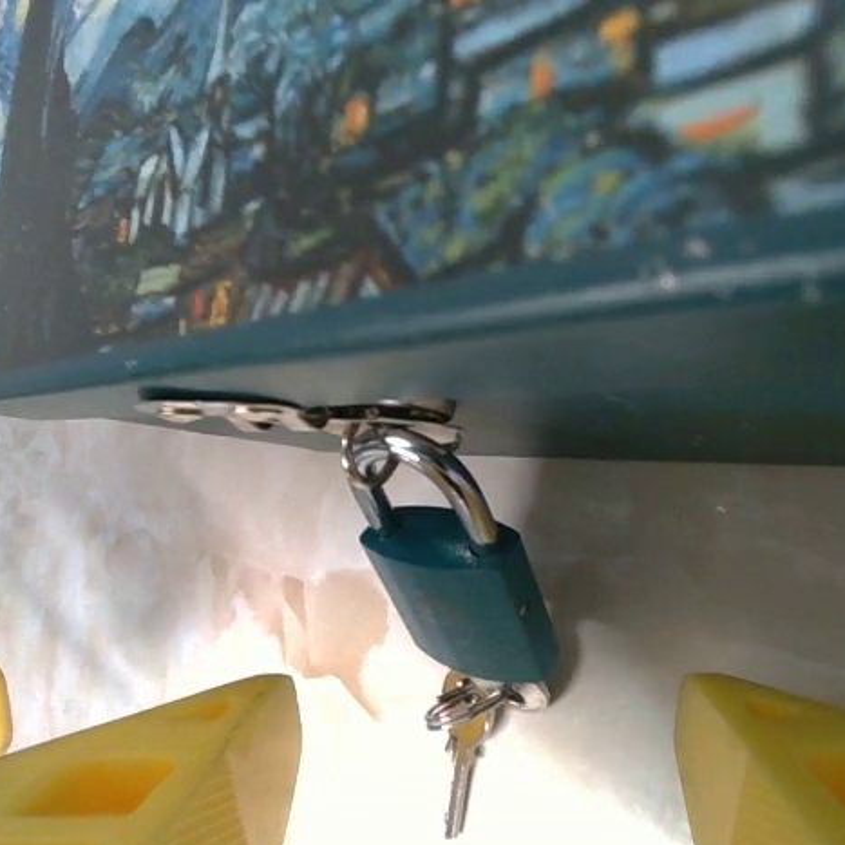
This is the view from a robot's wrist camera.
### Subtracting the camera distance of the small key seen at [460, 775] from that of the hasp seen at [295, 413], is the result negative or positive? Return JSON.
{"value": "negative"}

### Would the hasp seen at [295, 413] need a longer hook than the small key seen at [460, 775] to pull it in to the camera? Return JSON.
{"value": "no"}

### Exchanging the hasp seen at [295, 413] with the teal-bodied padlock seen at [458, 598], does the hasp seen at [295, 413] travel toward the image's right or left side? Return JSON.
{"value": "right"}

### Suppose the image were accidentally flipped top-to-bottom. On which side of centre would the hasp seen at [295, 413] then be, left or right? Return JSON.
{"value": "left"}

